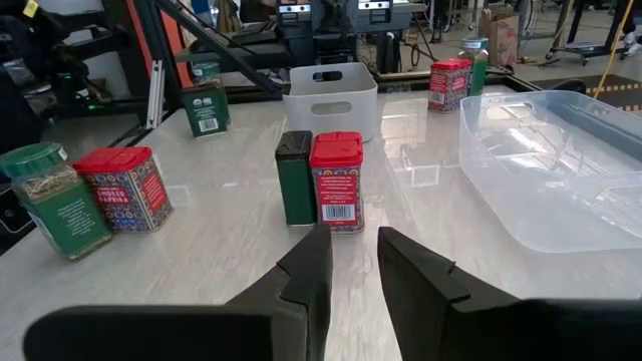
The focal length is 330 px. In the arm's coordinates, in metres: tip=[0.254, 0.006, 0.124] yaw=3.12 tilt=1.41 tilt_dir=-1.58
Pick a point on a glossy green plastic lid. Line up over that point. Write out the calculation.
Glossy green plastic lid: at (30, 159)
Going straight down, the gripper lands: below the picture
Error right in the picture ~ -0.258 m
Error up in the picture ~ 0.153 m
Picture right, in the arm's axes = (cos(yaw), sin(yaw)) = (cos(3.12), sin(3.12)) = (-1.000, 0.022)
Picture up, in the arm's axes = (-sin(yaw), cos(yaw)) = (-0.022, -1.000)
Move = error right * picture right + error up * picture up = -0.258 * (-1.000, 0.022) + 0.153 * (-0.022, -1.000) = (0.255, -0.159) m
Target = tip + move = (0.254, 0.006) + (0.255, -0.159) = (0.509, -0.153) m
Length of the move = sqrt(0.255**2 + (-0.159)**2) = 0.301 m
Lined up before the move (within 0.02 m)? 0.301 >= 0.02, so no
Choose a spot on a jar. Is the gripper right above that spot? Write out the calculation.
Jar: at (47, 185)
Going straight down, the gripper lands: below the picture
Error right in the picture ~ -0.251 m
Error up in the picture ~ 0.149 m
Picture right, in the arm's axes = (cos(yaw), sin(yaw)) = (cos(3.12), sin(3.12)) = (-1.000, 0.022)
Picture up, in the arm's axes = (-sin(yaw), cos(yaw)) = (-0.022, -1.000)
Move = error right * picture right + error up * picture up = -0.251 * (-1.000, 0.022) + 0.149 * (-0.022, -1.000) = (0.248, -0.155) m
Target = tip + move = (0.254, 0.006) + (0.248, -0.155) = (0.502, -0.149) m
Length of the move = sqrt(0.248**2 + (-0.155)**2) = 0.292 m
Lined up (within 0.02 m)? 0.292 >= 0.02, so no
